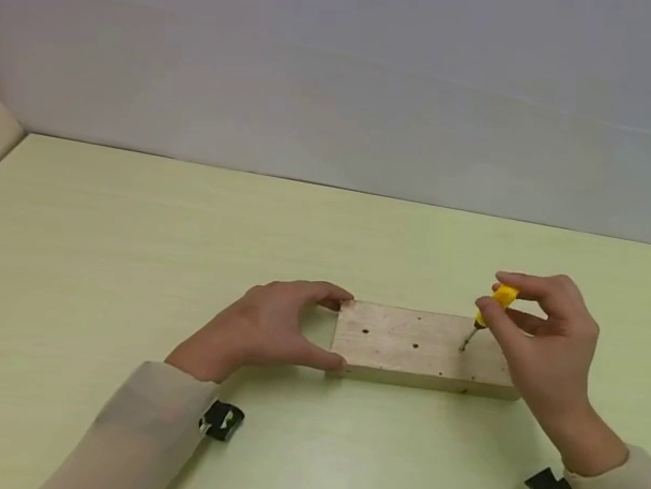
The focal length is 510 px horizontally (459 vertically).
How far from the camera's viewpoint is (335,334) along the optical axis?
1.693 ft

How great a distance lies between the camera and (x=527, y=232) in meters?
0.67

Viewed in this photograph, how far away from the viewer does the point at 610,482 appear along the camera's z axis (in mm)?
335

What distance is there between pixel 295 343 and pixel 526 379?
199 mm

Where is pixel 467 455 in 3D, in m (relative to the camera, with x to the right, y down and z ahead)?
(0.133, 0.221, 0.475)

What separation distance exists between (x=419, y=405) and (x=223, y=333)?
0.672 ft

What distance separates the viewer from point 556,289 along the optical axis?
0.36 m

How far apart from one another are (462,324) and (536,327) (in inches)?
4.76

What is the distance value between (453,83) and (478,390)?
358mm

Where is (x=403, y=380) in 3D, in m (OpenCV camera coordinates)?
(0.077, 0.148, 0.506)

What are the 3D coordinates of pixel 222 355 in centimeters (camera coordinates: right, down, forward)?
(-8.0, 9.9, 44.7)

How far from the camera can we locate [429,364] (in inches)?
19.53

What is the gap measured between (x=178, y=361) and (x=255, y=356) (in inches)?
2.24

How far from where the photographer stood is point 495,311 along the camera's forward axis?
0.38 m

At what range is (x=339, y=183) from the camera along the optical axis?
67.1cm

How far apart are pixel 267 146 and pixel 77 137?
9.58 inches

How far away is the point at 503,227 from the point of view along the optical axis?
26.24 inches

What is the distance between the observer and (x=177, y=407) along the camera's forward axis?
410 mm
